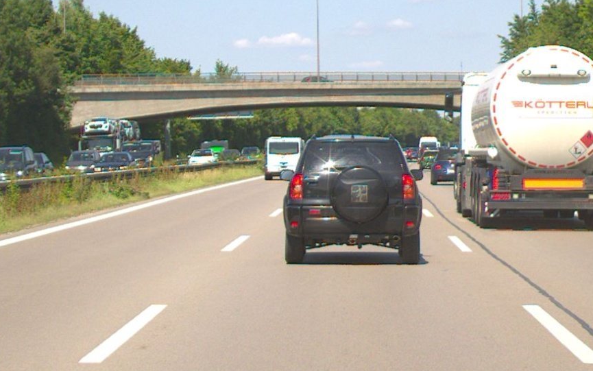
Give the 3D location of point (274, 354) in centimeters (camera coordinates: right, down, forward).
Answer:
(-16, 123, 1721)

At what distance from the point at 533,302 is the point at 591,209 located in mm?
19229

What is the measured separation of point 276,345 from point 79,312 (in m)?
3.95

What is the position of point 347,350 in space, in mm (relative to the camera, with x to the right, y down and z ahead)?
(383, 1227, 17537)

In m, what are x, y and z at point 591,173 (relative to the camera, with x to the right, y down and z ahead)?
(5.39, -0.22, 42.84)

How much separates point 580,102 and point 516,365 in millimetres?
25950

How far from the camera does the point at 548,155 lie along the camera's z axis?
138 feet

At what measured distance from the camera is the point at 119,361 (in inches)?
654

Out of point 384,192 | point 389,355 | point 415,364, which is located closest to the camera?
point 415,364

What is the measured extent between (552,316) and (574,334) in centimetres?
185

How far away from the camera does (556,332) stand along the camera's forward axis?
19.3 meters

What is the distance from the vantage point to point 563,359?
1682cm

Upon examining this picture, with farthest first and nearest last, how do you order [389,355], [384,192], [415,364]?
[384,192] → [389,355] → [415,364]

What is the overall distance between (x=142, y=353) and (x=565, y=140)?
83.9 feet

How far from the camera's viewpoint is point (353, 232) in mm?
28702

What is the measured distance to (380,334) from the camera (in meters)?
19.0

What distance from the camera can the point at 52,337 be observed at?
18710 millimetres

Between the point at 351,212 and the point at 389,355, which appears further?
the point at 351,212

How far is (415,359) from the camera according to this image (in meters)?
16.8

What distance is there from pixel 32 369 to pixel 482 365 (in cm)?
313

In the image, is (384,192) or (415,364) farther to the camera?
(384,192)

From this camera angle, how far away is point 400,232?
93.9 feet
